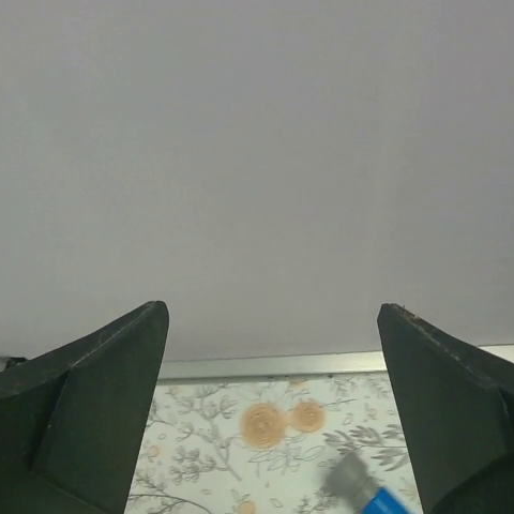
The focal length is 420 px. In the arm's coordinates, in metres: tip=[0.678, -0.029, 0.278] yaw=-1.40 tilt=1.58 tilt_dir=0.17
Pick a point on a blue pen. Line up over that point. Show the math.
Blue pen: pixel (350, 482)
Going straight down, the gripper lands at: (291, 480)
Offset right in the image ≈ 0.048 m
Offset up in the image ≈ -0.001 m
Image right, in the arm's axes = (cos(yaw), sin(yaw)) = (cos(-1.40), sin(-1.40)) = (0.170, -0.985)
Image up, in the arm's axes = (-sin(yaw), cos(yaw)) = (0.985, 0.170)
Move = offset right × image right + offset up × image up = 0.048 × (0.170, -0.985) + (-0.001) × (0.985, 0.170) = (0.007, -0.047) m
New position = tip + move = (0.678, -0.029) + (0.007, -0.047) = (0.685, -0.076) m
Length of the move = √(0.007² + (-0.047)²) = 0.048 m
Lined up already (within 0.02 m)? 0.048 ≥ 0.02, so no
